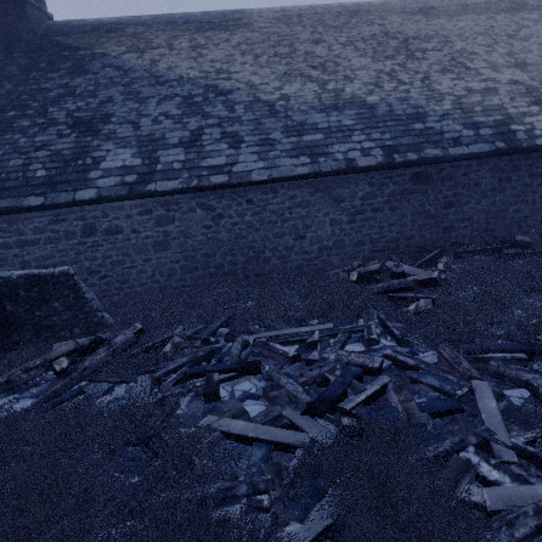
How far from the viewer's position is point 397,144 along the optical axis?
9805 millimetres

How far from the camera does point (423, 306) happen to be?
6.08 m

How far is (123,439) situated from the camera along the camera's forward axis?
4695mm

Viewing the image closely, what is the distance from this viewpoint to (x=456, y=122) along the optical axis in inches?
399

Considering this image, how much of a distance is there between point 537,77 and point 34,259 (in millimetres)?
15158

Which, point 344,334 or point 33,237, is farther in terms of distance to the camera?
point 33,237

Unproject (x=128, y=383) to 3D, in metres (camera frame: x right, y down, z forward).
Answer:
(-2.10, 1.67, 6.20)

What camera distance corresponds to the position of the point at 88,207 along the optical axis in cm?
970

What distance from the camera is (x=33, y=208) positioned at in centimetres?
947

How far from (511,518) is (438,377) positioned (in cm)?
221

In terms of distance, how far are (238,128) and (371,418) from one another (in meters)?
8.58

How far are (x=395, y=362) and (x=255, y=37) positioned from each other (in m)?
12.5

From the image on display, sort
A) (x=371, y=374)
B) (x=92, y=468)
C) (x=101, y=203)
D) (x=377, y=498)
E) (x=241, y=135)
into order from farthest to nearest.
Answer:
(x=241, y=135) → (x=101, y=203) → (x=371, y=374) → (x=92, y=468) → (x=377, y=498)

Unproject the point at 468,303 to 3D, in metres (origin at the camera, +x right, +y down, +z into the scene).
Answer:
(3.61, 0.59, 6.77)

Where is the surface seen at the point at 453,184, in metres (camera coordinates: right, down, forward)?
(4.88, -2.32, 9.78)

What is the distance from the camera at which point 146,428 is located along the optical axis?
4.73 m

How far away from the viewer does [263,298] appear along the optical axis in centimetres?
852

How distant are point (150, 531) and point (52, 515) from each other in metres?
0.80

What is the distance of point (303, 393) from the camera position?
4826 millimetres

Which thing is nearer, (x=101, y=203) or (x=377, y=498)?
(x=377, y=498)

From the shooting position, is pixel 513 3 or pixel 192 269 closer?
pixel 192 269

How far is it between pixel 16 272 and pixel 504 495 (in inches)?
319

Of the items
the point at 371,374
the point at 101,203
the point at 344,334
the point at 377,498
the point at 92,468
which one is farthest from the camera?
the point at 101,203
